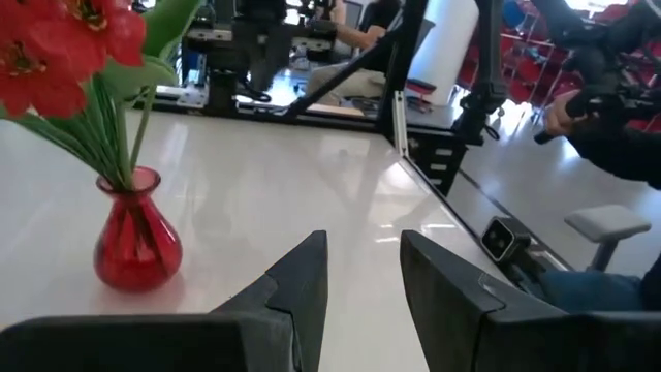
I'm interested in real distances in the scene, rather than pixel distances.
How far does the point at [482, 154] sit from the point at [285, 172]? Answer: 3481 millimetres.
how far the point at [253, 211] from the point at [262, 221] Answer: 23 millimetres.
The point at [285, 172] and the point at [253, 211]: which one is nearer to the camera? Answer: The point at [253, 211].
